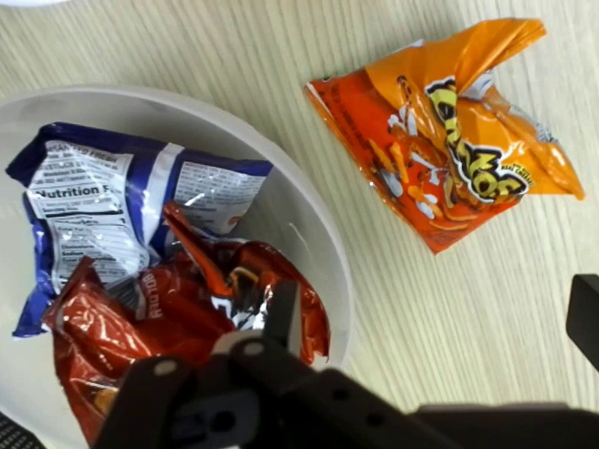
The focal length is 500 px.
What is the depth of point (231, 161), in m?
0.24
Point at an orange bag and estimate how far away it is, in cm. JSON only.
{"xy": [453, 152], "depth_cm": 20.7}
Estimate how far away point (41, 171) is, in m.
0.23
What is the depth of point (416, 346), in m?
0.33
